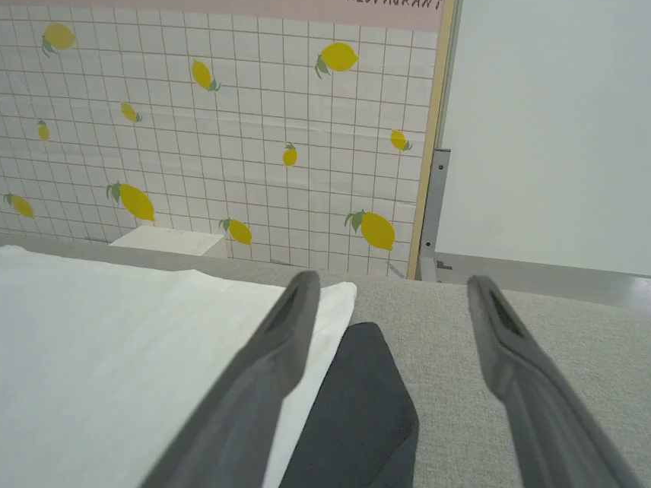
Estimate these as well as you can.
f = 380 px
The point at (416, 174) sits 780mm from the camera.
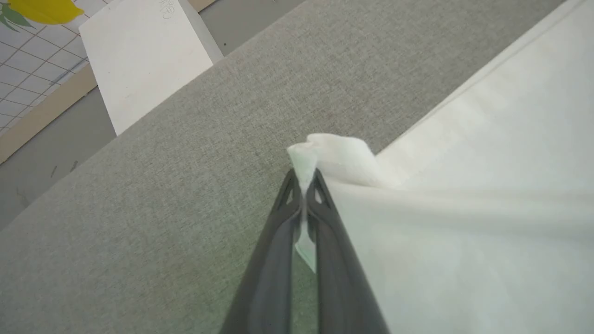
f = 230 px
The point at (224, 266) sits 120mm from the camera.
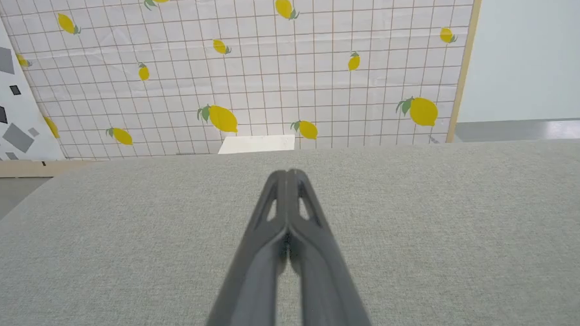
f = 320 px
The point at (336, 35) sits 829mm from the camera.
